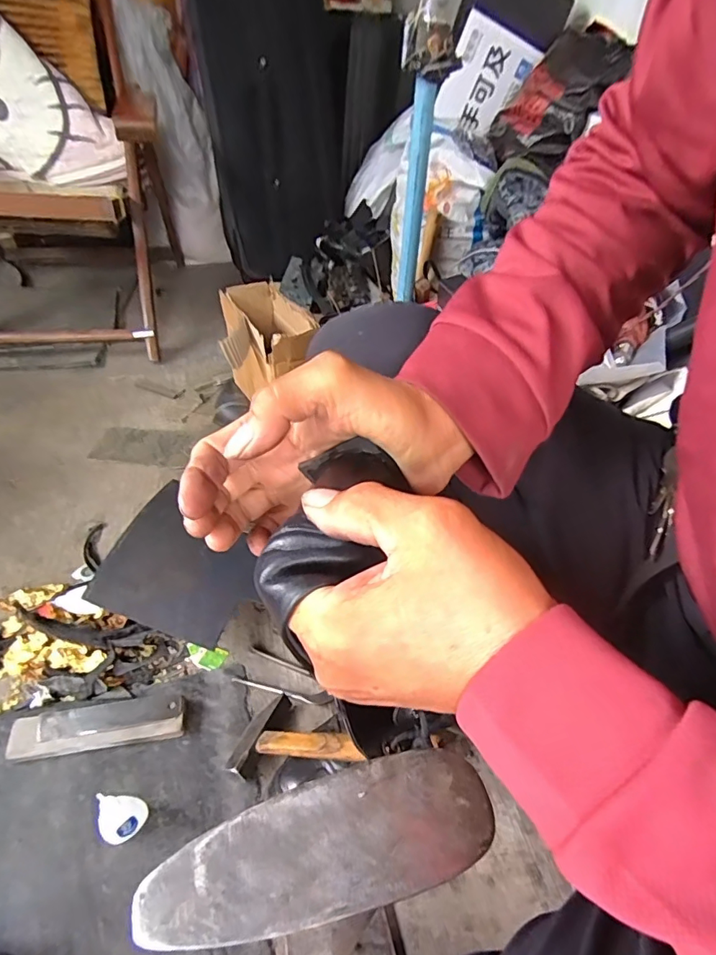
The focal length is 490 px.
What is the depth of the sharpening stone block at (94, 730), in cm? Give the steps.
Opposite edges: (8, 739), (185, 710)
Real size: about 20.8 cm
Apparent size = sqrt((185 - 8)^2 + (739 - 710)^2) = 179 px
Distance from the camera = focal length * real size / apparent size = 490 * 20.8 / 179 = 56.9 cm
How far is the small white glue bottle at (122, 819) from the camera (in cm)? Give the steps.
Opposite edges: (97, 818), (148, 818)
Real size: about 5.1 cm
Apparent size = 148 - 97 = 51 px
Distance from the camera = focal length * real size / apparent size = 490 * 5.1 / 51 = 49.0 cm
